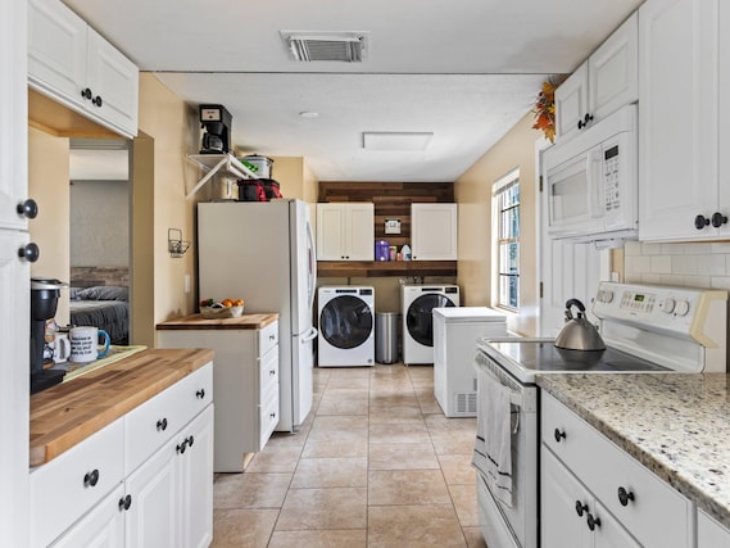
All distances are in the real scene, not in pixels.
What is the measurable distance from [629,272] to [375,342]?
417 centimetres

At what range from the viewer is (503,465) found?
1.71m

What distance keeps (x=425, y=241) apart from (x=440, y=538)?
4.37m

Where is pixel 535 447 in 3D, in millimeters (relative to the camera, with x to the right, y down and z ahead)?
(571, 579, 1596)

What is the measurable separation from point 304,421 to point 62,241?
7.03ft

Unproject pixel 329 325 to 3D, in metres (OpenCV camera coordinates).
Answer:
(-0.43, 0.62, 5.84)

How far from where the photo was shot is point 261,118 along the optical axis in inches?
147

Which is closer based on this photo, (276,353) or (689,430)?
(689,430)

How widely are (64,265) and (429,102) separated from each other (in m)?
2.45

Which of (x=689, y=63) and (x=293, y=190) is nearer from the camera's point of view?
(x=689, y=63)

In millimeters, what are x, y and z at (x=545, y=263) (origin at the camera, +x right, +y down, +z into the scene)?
(1219, -69, 3210)

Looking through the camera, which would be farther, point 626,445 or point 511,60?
point 511,60

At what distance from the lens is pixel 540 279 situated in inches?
130

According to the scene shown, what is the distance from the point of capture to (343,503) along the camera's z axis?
2.56 meters

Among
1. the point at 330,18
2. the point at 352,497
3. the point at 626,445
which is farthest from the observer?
the point at 352,497

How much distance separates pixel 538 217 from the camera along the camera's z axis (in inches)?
130

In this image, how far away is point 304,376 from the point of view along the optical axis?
3.73 m

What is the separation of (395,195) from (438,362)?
2921 mm

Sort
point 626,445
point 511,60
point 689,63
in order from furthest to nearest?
point 511,60
point 689,63
point 626,445

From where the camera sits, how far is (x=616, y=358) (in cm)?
186

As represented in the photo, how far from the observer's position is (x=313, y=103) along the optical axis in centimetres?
340

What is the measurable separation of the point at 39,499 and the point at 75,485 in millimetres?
118

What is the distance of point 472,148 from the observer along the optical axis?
4613 mm
